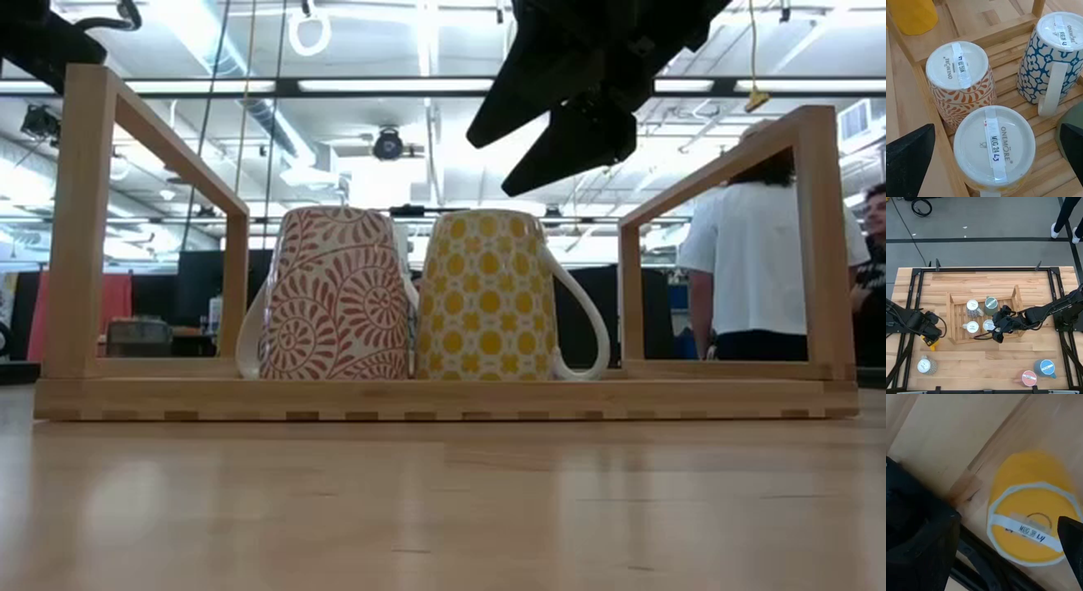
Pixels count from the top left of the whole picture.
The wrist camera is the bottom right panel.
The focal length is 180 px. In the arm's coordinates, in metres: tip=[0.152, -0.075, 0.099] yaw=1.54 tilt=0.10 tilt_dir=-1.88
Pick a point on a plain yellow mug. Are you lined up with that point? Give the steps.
Plain yellow mug: pixel (1029, 522)
Going straight down, the gripper lands at: (1012, 512)
Offset right in the image ≈ 0.012 m
Offset up in the image ≈ -0.009 m
Image right, in the arm's axes = (cos(yaw), sin(yaw)) = (cos(1.54), sin(1.54)) = (0.031, 1.000)
Image up, in the arm's axes = (-sin(yaw), cos(yaw)) = (-1.000, 0.031)
Move = offset right × image right + offset up × image up = 0.012 × (0.031, 1.000) + (-0.009) × (-1.000, 0.031) = (0.009, 0.012) m
Goal = tip + move = (0.152, -0.075) + (0.009, 0.012) = (0.161, -0.063) m
Distance to move = √(0.009² + 0.012²) = 0.015 m
Lined up (within 0.02 m)? 0.015 < 0.02, so yes
